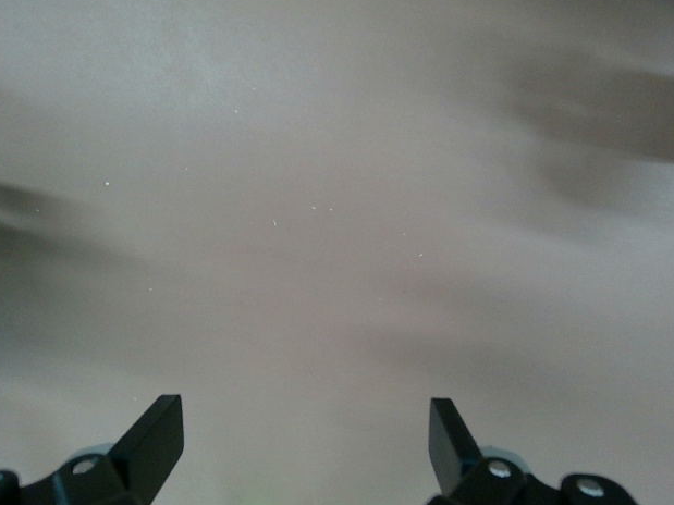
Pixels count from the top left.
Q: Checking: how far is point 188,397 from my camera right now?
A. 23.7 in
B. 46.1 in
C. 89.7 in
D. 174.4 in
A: A. 23.7 in
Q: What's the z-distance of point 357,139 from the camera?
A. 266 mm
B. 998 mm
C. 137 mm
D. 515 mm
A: D. 515 mm
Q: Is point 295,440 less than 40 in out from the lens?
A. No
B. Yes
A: B. Yes
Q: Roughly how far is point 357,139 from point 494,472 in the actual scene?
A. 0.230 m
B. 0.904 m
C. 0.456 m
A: C. 0.456 m
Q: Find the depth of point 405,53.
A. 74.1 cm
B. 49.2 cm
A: B. 49.2 cm
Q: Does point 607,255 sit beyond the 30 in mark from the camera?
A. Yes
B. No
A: B. No
